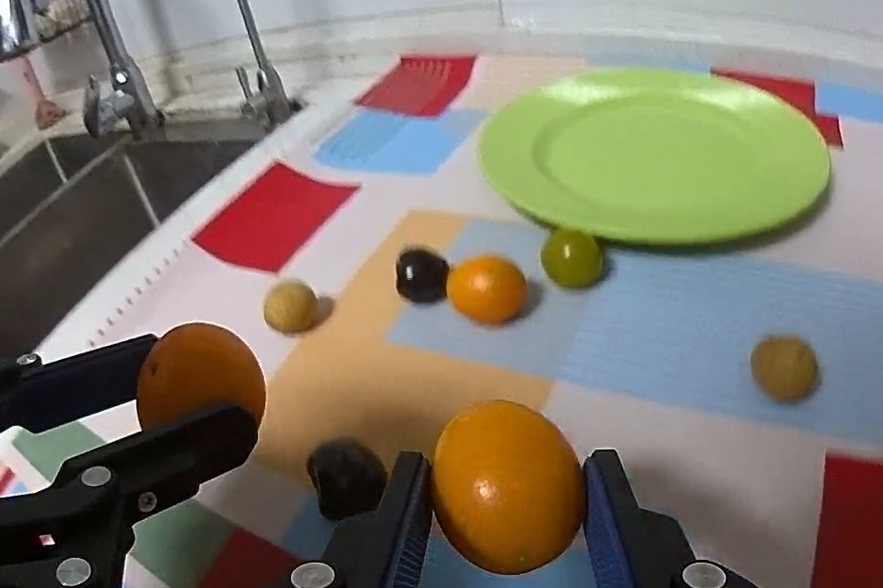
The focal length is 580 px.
When the green plate at pixel [646, 157] is dragged toward the photo's centre, which side of it leads, right or left?
Answer: left
If you faced the camera, which of your ears, right or left, would be nearer to the green plate at pixel [646, 157]?
Answer: left
